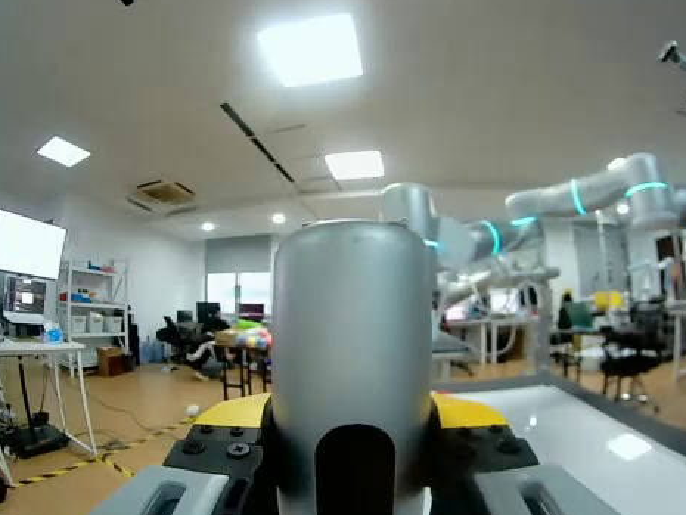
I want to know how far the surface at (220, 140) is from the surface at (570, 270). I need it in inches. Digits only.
206.4
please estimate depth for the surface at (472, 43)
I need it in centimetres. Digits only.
161.9
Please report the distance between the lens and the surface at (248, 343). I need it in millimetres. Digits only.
2101
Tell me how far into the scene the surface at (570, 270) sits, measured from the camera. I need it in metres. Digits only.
4.098
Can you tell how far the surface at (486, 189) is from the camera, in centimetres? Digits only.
392.6
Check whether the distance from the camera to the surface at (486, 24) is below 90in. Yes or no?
Yes.
